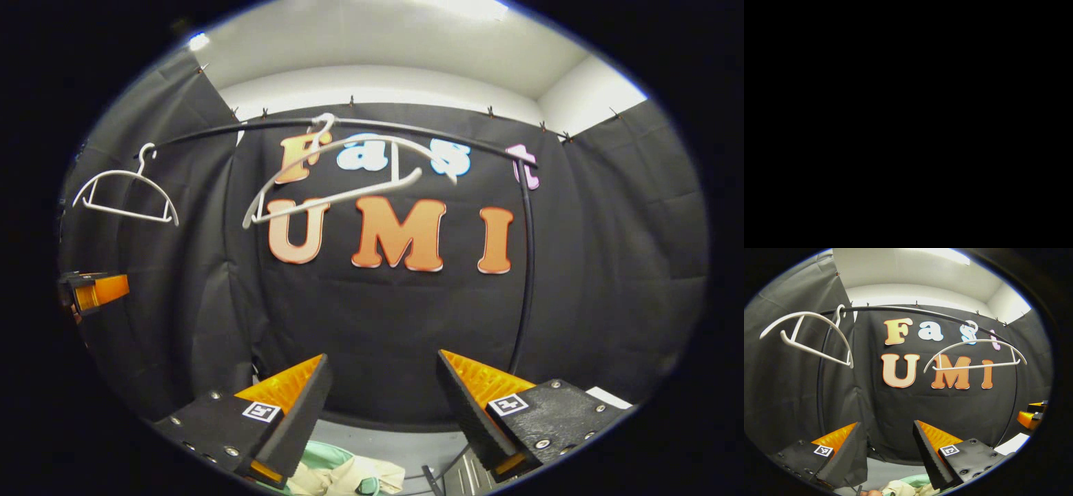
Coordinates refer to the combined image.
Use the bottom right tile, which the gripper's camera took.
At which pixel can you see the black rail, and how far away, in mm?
(929, 312), 303 mm

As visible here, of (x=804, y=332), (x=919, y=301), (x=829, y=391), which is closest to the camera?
(x=804, y=332)

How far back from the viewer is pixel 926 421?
35.38 inches

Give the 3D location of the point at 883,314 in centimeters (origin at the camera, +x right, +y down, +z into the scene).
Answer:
(-25.1, -74.0, 105.8)

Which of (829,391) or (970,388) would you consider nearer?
(829,391)

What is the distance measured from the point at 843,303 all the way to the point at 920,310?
900mm

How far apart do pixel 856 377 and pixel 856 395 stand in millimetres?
189

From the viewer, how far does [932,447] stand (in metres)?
0.08

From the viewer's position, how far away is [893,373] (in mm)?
938

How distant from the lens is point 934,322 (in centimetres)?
102.2

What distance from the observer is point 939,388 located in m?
0.89

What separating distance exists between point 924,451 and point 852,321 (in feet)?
4.26

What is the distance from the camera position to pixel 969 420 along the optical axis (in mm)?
861

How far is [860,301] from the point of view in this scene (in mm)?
1221

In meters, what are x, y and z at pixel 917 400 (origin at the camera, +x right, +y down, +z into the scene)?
(0.081, 0.276, 0.911)

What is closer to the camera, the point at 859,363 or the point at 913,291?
the point at 859,363

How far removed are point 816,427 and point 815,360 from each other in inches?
17.10

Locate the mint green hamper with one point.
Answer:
(920,480)

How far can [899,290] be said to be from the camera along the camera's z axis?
124.7 cm
